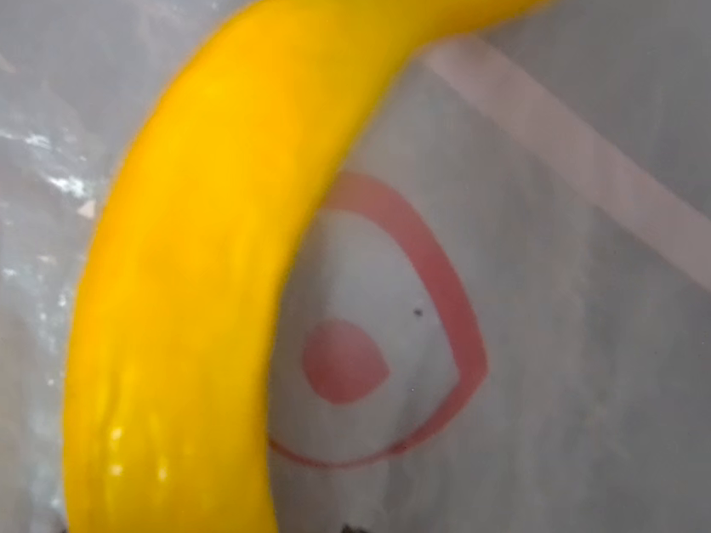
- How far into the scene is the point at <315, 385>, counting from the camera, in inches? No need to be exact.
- 4 inches
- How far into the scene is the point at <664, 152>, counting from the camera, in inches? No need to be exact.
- 5 inches
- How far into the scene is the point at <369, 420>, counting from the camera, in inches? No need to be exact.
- 4 inches
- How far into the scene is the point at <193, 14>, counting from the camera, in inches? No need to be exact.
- 4 inches
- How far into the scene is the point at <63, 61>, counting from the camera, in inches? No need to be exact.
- 3 inches
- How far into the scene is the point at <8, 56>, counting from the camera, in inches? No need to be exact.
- 3 inches
